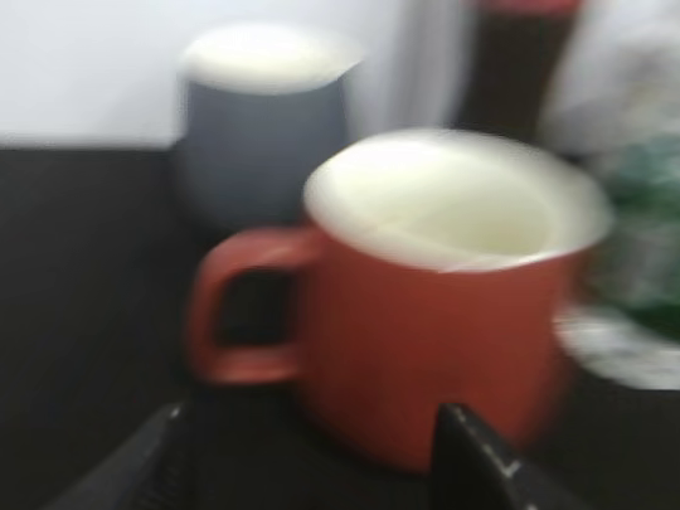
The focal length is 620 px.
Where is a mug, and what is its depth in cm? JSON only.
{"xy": [265, 82], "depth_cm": 26.3}
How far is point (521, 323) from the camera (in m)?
0.178
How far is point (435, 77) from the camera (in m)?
0.388
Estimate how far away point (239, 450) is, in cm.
20.0
